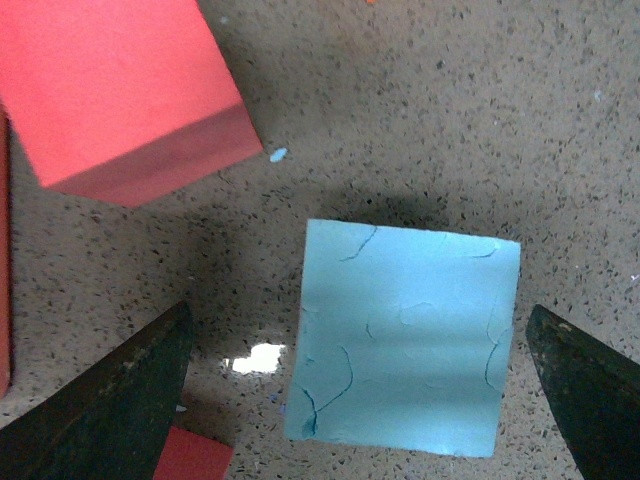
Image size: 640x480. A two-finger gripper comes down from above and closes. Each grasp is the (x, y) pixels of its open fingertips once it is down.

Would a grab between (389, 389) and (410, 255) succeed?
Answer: No

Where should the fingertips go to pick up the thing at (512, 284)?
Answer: [[387, 451], [411, 193]]

